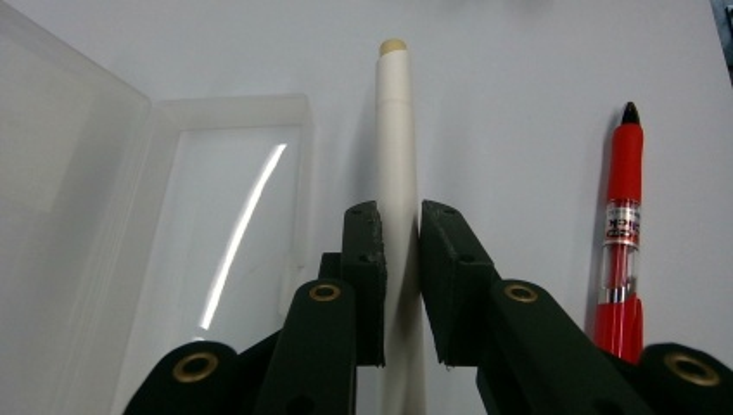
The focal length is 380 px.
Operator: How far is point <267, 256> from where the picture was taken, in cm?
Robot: 15.7 centimeters
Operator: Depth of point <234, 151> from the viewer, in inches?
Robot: 7.1 inches
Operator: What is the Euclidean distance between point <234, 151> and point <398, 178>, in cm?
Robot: 11.4 centimeters
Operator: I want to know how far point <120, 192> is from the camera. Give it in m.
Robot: 0.163 meters
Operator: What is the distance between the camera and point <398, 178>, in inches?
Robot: 3.7 inches
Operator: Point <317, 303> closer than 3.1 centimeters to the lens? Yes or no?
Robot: no
